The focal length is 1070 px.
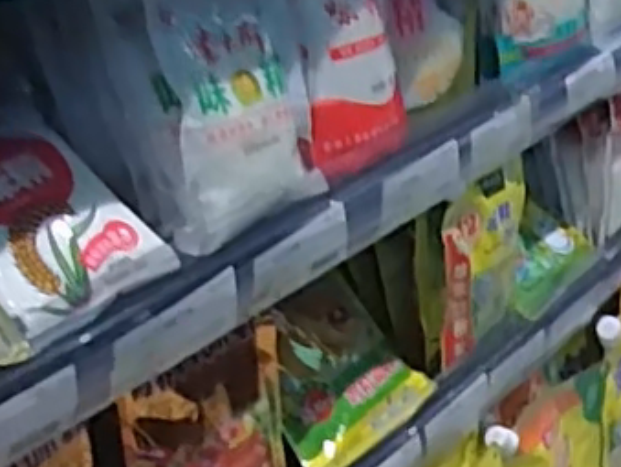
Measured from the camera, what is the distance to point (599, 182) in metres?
1.045

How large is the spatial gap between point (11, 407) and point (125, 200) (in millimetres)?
132

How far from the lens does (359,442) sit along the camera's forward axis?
788 millimetres

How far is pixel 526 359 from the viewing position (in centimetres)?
93.7

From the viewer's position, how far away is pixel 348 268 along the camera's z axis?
81.9 centimetres

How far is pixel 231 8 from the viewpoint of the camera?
59.2cm

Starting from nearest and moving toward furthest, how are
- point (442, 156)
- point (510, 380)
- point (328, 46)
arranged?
point (328, 46) → point (442, 156) → point (510, 380)

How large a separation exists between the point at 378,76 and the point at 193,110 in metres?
0.172

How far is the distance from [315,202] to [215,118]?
10.2 centimetres

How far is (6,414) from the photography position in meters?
0.530

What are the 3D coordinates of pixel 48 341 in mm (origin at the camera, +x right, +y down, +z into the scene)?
(-134, 55, 550)

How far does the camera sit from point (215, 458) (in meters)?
0.643

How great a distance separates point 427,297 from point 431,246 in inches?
1.88

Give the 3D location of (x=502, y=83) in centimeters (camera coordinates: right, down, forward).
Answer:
(15.5, -12.1, 85.8)

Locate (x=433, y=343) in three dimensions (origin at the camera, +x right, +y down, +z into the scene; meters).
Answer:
(0.096, 0.086, 0.837)

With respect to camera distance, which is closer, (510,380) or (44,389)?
(44,389)

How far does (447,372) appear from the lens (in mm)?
841

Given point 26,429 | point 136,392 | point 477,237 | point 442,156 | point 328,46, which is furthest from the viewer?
point 477,237

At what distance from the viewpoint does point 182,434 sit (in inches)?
24.50

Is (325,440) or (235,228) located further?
(325,440)

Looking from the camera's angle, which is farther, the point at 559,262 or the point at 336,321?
the point at 559,262

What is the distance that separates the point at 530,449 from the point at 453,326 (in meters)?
0.151

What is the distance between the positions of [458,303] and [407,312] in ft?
0.132
